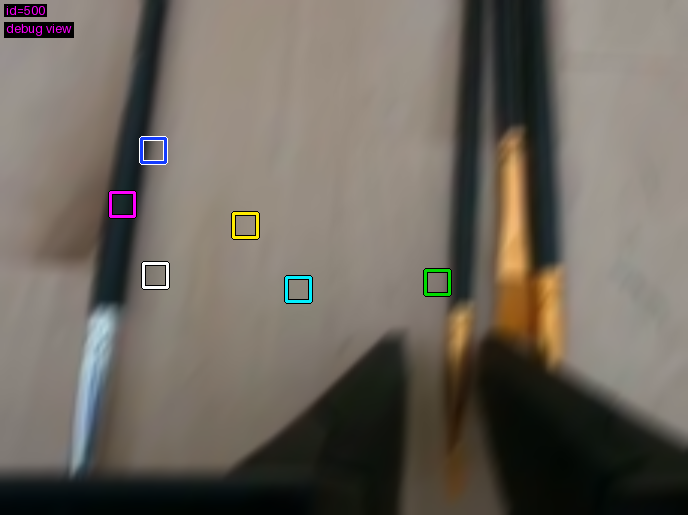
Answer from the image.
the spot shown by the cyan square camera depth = 9.1 cm
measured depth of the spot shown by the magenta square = 9.3 cm
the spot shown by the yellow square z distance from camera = 9.3 cm
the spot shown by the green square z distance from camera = 8.8 cm
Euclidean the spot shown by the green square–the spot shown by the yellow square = 3.2 cm
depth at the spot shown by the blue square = 9.7 cm
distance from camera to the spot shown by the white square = 9.2 cm
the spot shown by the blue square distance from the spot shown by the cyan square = 3.4 cm
